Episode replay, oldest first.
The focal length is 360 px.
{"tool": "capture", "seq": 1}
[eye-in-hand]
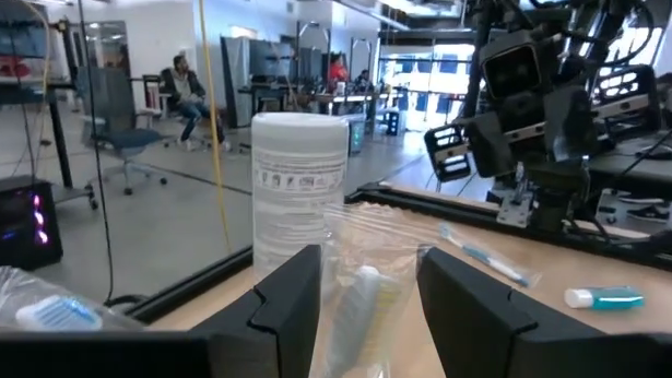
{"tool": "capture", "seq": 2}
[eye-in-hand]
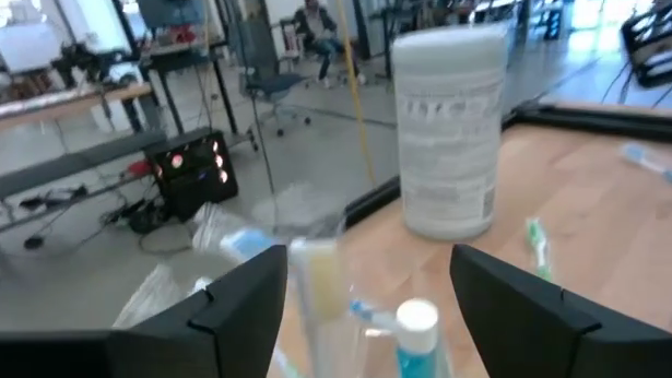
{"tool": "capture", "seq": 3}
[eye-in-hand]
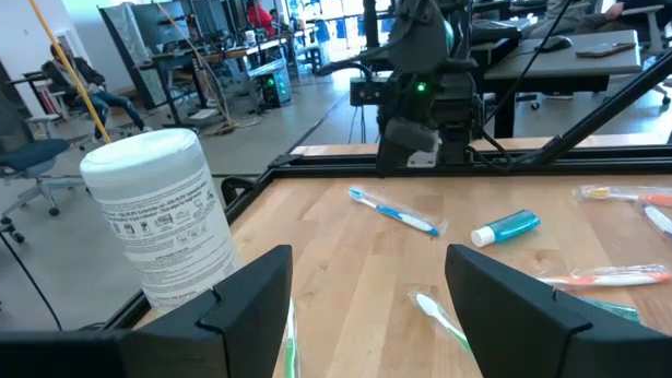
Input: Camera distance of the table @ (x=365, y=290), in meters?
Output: 0.42m
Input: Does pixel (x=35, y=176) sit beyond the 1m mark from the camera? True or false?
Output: True
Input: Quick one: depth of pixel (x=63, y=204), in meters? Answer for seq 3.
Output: 2.99m
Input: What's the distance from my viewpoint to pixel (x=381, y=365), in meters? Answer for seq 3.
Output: 0.32m
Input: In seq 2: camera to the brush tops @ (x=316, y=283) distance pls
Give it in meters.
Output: 0.16m
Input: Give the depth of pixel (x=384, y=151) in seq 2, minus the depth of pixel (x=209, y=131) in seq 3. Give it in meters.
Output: -1.40m
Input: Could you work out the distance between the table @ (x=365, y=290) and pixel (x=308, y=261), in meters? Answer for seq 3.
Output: 0.10m
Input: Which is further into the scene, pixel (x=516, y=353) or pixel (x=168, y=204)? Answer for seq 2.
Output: Pixel (x=168, y=204)
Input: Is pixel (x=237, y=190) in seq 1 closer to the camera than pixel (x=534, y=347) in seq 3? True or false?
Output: False
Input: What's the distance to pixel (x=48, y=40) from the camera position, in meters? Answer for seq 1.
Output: 2.24m
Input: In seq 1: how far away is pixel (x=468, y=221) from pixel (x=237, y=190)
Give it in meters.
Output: 2.92m
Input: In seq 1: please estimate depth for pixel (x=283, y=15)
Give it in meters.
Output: 5.37m
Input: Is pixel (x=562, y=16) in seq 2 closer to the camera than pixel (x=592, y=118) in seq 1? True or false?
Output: False
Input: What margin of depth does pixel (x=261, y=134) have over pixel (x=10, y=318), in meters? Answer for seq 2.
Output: 1.88m
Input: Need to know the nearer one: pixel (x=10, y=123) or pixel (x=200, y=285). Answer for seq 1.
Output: Pixel (x=200, y=285)
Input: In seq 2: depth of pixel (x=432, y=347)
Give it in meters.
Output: 0.19m
